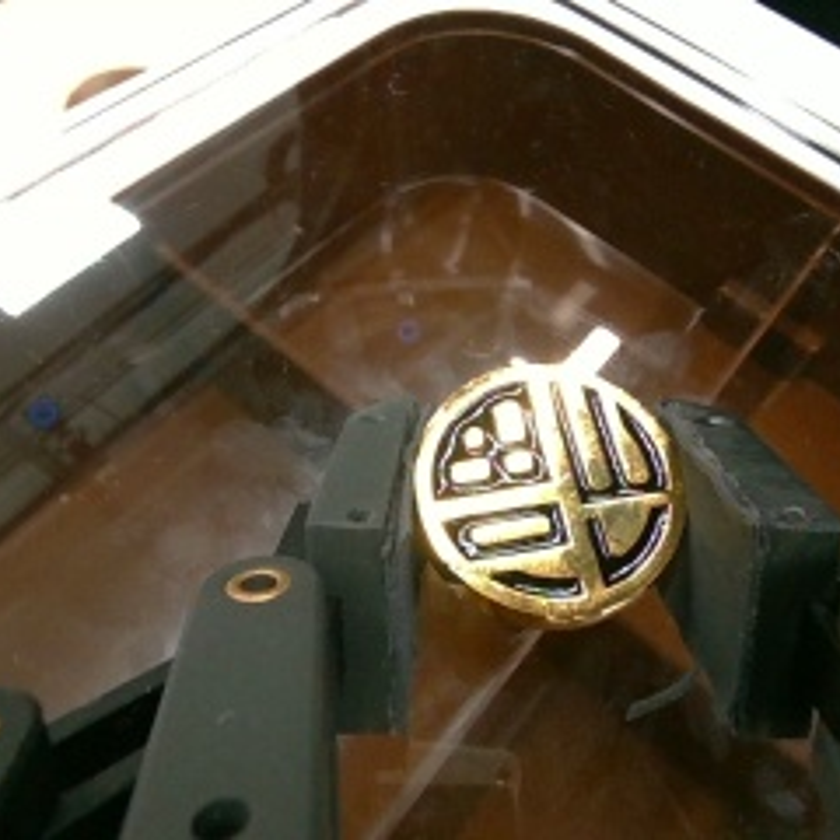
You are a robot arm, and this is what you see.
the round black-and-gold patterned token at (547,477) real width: 3 cm
